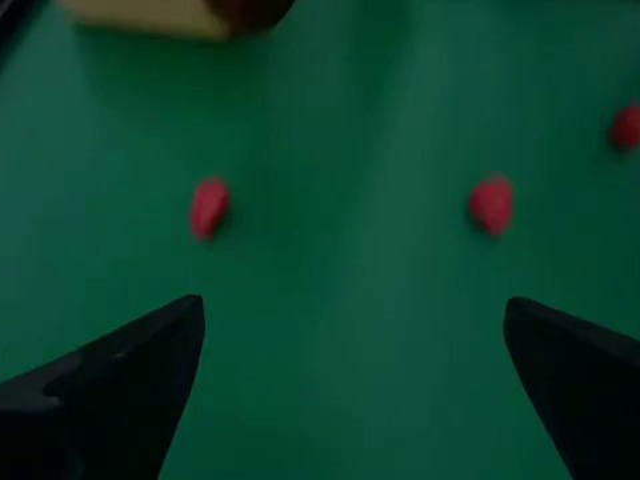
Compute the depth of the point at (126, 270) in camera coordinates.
Looks like 29.9 cm.
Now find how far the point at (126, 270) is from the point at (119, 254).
About 1.4 cm, straight-line.
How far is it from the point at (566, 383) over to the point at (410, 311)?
Roughly 20.9 cm in a straight line.
